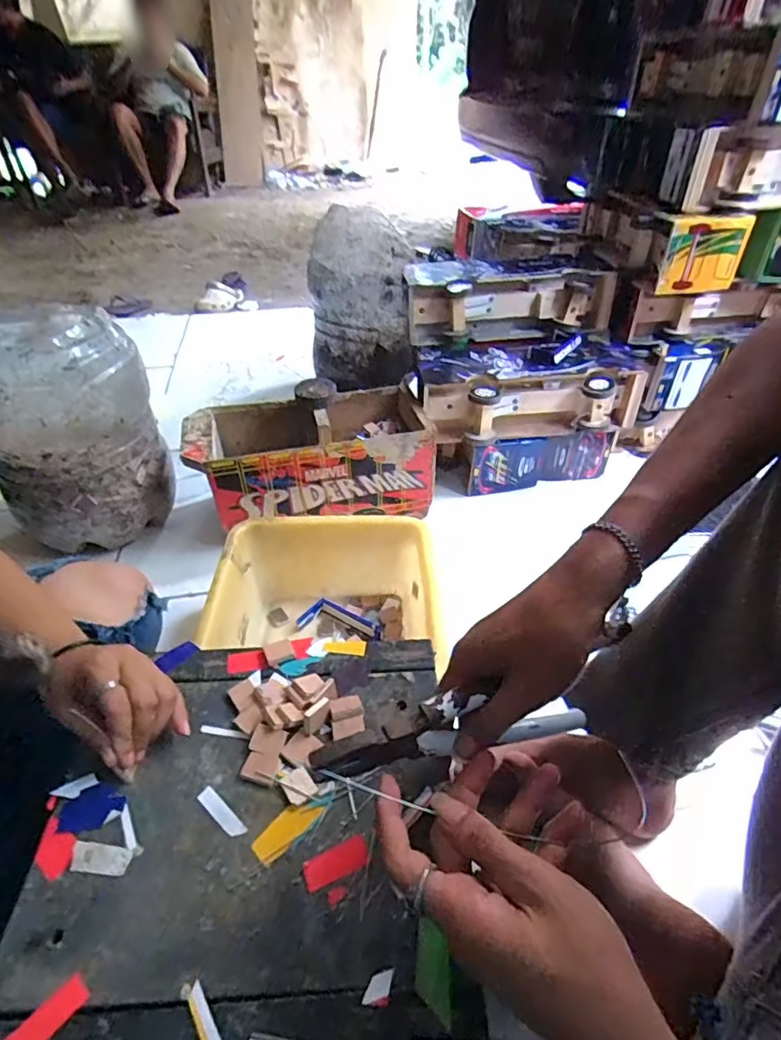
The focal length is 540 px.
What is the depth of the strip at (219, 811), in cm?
37.2
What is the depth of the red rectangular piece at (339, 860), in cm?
34.3
